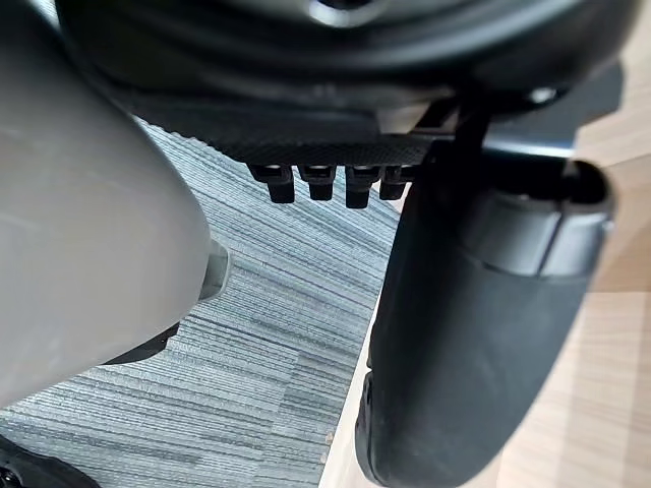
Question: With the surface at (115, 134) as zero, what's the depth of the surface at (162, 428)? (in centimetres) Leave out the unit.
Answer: 36

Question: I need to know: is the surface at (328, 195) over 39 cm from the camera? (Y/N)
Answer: N

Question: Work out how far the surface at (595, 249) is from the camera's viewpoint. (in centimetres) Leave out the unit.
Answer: 4

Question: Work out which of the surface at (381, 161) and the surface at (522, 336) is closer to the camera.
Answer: surface at (522, 336)

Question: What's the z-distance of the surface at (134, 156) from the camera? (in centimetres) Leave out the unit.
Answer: 8

